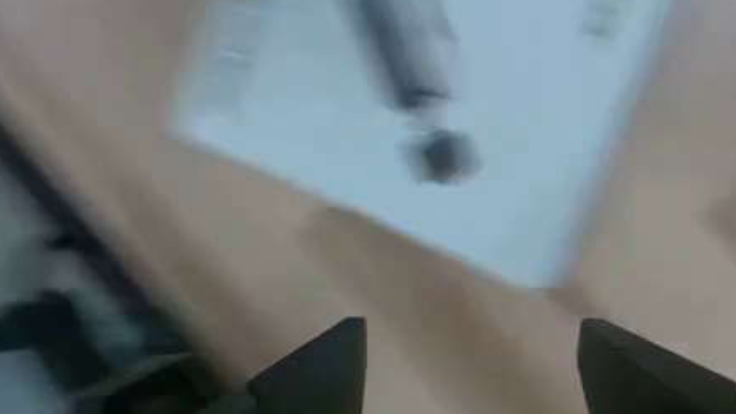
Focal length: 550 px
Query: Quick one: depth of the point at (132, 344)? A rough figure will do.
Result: 21 cm
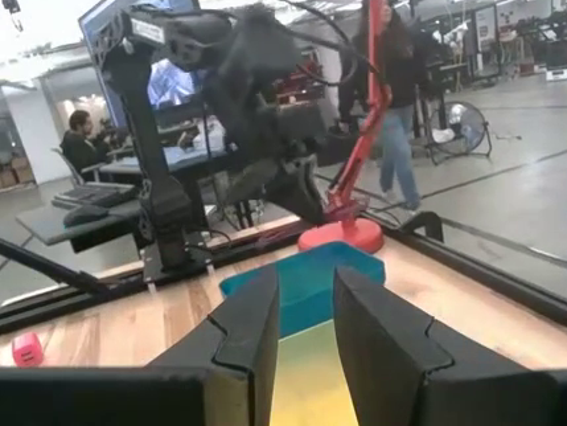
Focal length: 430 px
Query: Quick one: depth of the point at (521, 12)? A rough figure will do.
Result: 436 cm
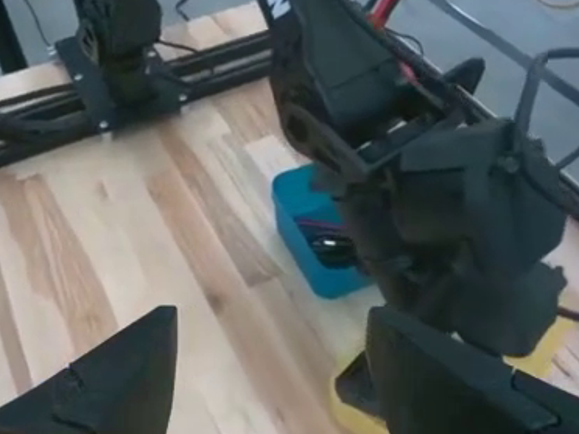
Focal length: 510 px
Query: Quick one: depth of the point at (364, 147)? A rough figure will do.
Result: 30 cm
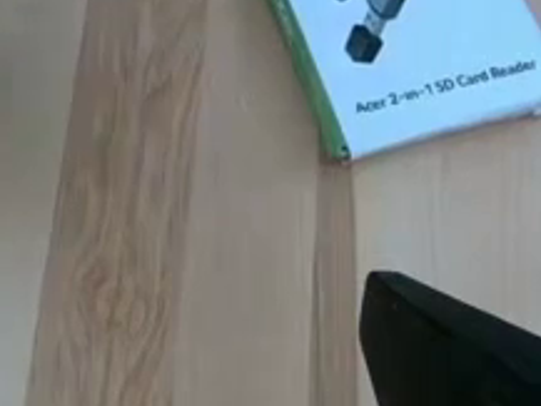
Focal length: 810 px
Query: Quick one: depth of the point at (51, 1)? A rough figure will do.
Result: 30 cm
